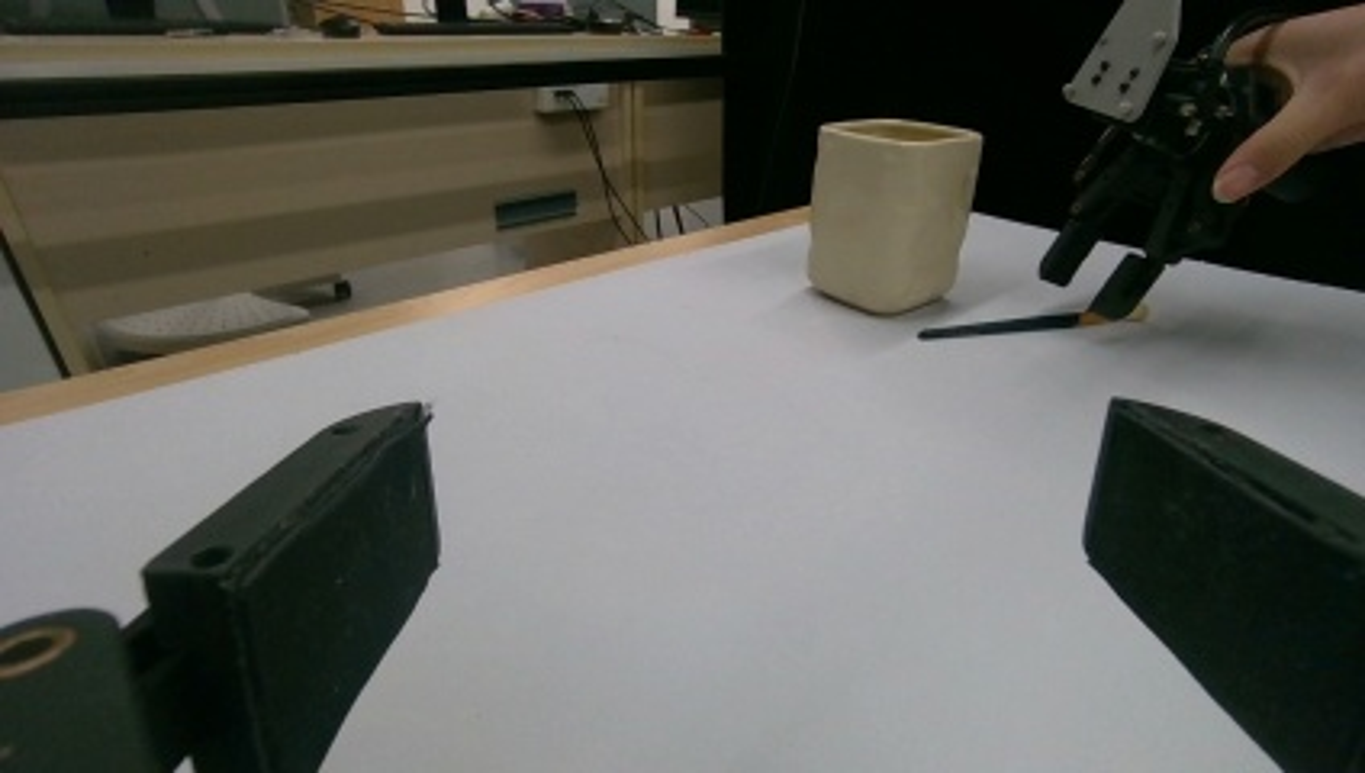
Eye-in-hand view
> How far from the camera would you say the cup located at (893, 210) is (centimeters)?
Approx. 40.9 cm
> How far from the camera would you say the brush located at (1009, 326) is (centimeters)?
Approx. 42.8 cm
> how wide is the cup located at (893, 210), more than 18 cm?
Nope
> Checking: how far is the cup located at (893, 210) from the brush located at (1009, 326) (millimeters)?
Approx. 104 mm
